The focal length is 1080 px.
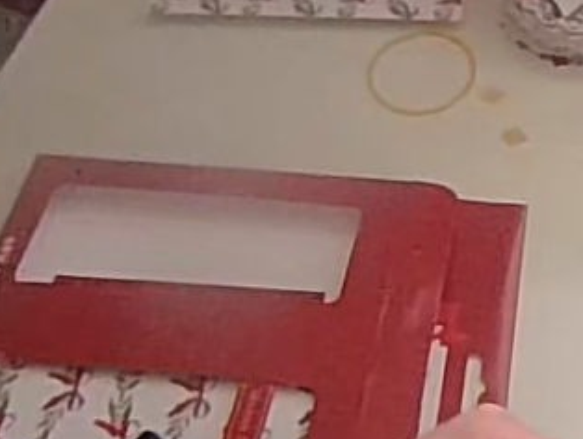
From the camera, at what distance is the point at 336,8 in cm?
58.7

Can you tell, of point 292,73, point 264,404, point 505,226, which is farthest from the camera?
point 292,73

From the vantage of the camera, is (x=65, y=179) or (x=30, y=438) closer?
(x=30, y=438)

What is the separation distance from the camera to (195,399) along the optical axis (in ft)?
1.412

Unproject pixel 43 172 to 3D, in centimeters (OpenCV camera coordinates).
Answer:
(-11.6, -2.2, 51.9)

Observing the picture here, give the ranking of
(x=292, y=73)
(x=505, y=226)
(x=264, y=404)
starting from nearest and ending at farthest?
(x=264, y=404) → (x=505, y=226) → (x=292, y=73)

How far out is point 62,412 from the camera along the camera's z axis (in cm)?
43.6

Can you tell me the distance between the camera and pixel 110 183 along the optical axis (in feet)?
1.674

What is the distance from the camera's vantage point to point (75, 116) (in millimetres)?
563

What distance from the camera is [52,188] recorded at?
1.674 feet

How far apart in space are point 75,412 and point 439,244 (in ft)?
0.544

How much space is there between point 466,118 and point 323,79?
0.079 m

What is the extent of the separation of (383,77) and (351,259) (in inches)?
5.14

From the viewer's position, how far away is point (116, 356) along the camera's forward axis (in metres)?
0.460

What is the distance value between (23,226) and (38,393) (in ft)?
0.306

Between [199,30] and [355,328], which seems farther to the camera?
[199,30]

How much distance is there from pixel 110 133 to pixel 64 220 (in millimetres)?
68

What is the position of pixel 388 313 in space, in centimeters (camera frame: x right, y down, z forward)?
(4.0, 3.8, 43.7)

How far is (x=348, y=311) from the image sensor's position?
444mm

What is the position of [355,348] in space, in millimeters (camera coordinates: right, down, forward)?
(26, 51, 428)

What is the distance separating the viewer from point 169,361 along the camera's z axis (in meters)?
0.451

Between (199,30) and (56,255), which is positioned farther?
(199,30)

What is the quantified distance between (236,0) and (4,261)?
0.666 ft
